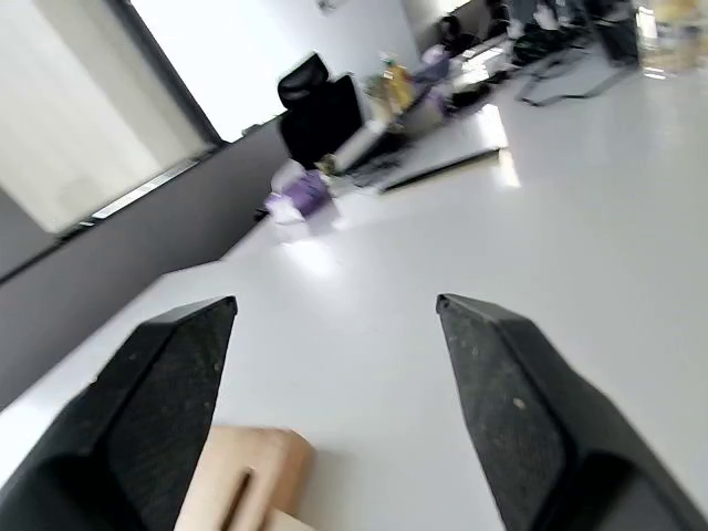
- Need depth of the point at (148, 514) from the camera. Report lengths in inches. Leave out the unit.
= 2.4
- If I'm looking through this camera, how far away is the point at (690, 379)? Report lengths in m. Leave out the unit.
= 0.162
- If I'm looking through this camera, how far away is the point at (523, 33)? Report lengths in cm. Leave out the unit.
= 83.1
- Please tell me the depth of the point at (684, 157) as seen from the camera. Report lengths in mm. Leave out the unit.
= 301
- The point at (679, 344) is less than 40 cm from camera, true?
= yes
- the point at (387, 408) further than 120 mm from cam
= yes
